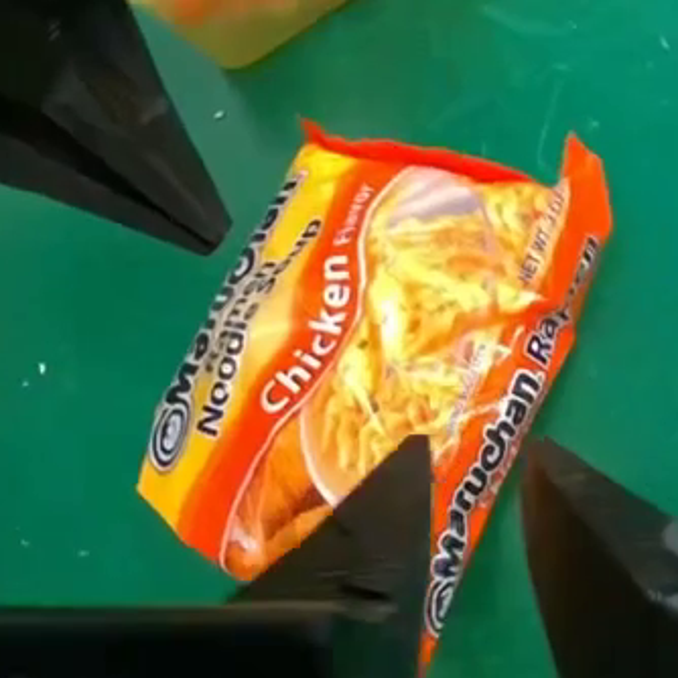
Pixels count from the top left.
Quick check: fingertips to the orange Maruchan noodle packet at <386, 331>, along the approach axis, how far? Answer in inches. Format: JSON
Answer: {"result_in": 2.5}
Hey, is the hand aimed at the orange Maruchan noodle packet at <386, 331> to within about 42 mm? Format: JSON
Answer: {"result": true}
